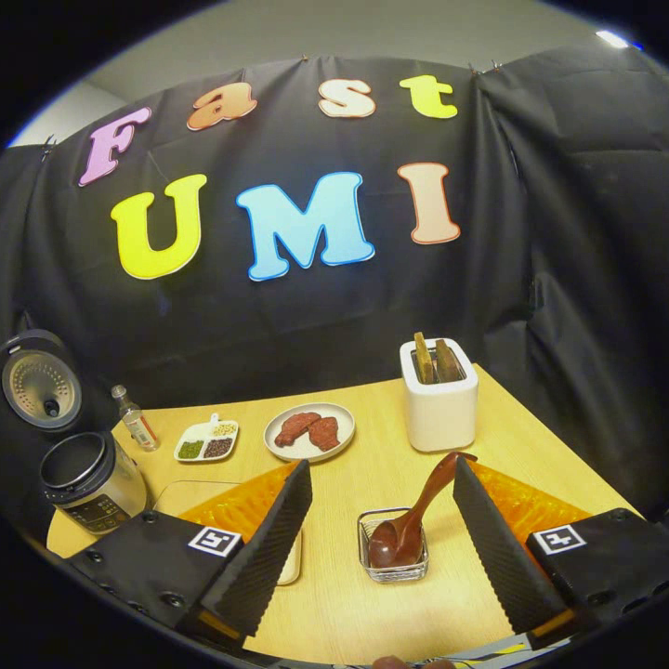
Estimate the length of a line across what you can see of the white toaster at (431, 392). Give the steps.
Real span ~ 12.1 cm
Edge pixels: (406, 395), (478, 388)
Span in pixels = sqrt((478 - 406)**2 + (395 - 388)**2) = 72 px
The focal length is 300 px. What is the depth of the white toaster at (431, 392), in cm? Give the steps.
Depth = focal length * real span / span in pixels = 300 * 12.1 / 72 = 50.4 cm
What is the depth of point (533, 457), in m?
0.455
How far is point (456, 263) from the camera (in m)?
0.930
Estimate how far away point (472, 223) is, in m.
0.902
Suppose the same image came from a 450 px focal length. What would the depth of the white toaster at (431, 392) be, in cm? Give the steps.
Depth = focal length * real span / span in pixels = 450 * 12.1 / 72 = 75.6 cm
